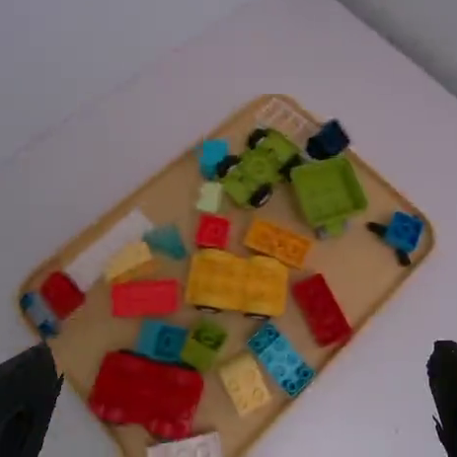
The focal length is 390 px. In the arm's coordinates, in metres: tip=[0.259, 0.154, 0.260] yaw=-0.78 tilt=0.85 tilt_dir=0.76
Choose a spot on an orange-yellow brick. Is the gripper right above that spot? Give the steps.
Orange-yellow brick: at (279, 242)
Going straight down, the gripper lands at: (232, 376)
Gap right in the image: about 0.047 m
Gap up in the image: about 0.128 m
Image right, in the arm's axes = (cos(yaw), sin(yaw)) = (cos(-0.78), sin(-0.78)) = (0.711, -0.703)
Image up, in the arm's axes = (-sin(yaw), cos(yaw)) = (0.703, 0.711)
Move = gap right * image right + gap up * image up = 0.047 * (0.711, -0.703) + 0.128 * (0.703, 0.711) = (0.123, 0.058) m
Target = tip + move = (0.259, 0.154) + (0.123, 0.058) = (0.382, 0.212) m
Distance to move = sqrt(0.123^2 + 0.058^2) = 0.136 m
Lined up (within 0.02 m)? 0.136 >= 0.02, so no
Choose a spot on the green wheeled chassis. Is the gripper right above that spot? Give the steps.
Green wheeled chassis: at (260, 170)
Going straight down, the gripper lands at: (232, 376)
Gap right in the image: about 0.028 m
Gap up in the image: about 0.208 m
Image right, in the arm's axes = (cos(yaw), sin(yaw)) = (cos(-0.78), sin(-0.78)) = (0.711, -0.703)
Image up, in the arm's axes = (-sin(yaw), cos(yaw)) = (0.703, 0.711)
Move = gap right * image right + gap up * image up = 0.028 * (0.711, -0.703) + 0.208 * (0.703, 0.711) = (0.166, 0.128) m
Target = tip + move = (0.259, 0.154) + (0.166, 0.128) = (0.425, 0.282) m
Distance to move = sqrt(0.166^2 + 0.128^2) = 0.210 m
Lined up (within 0.02 m)? 0.210 >= 0.02, so no
